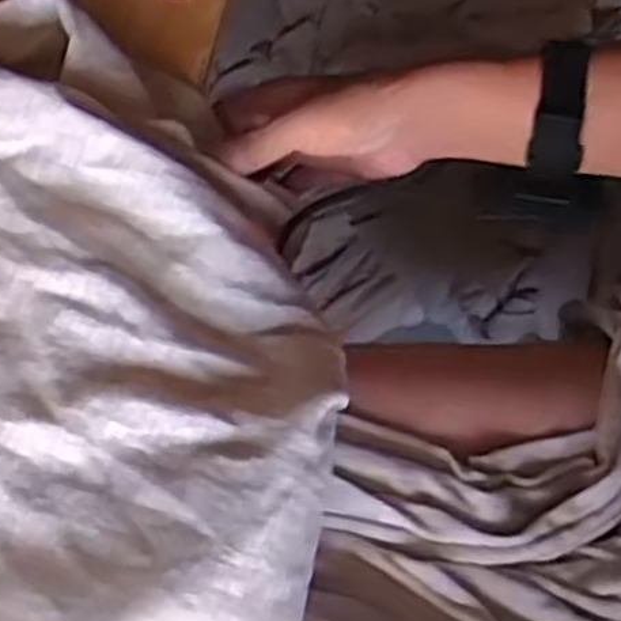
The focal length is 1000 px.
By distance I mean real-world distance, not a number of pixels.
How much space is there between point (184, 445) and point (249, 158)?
0.16 m

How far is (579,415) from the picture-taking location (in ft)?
1.62

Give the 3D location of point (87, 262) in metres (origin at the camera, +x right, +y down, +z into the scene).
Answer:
(-0.097, -0.021, 0.437)

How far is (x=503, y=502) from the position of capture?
0.46 meters

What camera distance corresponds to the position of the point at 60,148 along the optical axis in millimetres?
461

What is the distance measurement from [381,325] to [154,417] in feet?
1.76

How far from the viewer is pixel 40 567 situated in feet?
1.27

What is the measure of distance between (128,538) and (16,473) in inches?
2.01

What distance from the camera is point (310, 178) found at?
57.2cm

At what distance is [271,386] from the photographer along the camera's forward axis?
44.3cm

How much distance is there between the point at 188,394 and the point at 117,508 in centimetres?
5.4

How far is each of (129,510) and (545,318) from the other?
0.57 m

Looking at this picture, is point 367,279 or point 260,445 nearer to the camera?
point 260,445

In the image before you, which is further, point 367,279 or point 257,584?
point 367,279

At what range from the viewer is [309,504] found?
0.42 metres

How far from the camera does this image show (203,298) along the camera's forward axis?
0.45 m

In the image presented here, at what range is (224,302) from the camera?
0.46 m

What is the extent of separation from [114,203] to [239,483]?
0.14m

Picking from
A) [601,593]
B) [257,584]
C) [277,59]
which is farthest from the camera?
[277,59]

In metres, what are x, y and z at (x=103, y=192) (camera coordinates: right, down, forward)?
(-0.096, -0.055, 0.462)

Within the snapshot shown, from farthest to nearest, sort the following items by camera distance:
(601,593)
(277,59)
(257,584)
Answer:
(277,59)
(601,593)
(257,584)

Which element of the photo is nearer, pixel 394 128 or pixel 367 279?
pixel 394 128

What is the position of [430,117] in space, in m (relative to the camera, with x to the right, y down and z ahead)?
(0.059, -0.096, 0.489)
